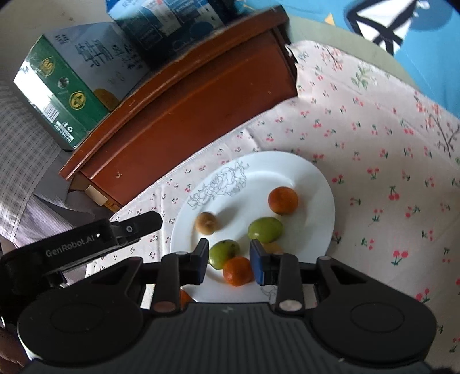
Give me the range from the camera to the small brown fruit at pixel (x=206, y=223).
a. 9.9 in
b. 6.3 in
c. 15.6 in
a
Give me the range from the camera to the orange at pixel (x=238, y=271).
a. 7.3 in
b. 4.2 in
a
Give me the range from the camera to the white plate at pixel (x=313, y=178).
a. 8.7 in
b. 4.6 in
a
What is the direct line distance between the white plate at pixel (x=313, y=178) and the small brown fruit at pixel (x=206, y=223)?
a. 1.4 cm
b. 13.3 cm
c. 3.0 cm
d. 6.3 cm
b
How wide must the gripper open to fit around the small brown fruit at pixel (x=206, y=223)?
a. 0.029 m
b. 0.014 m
a
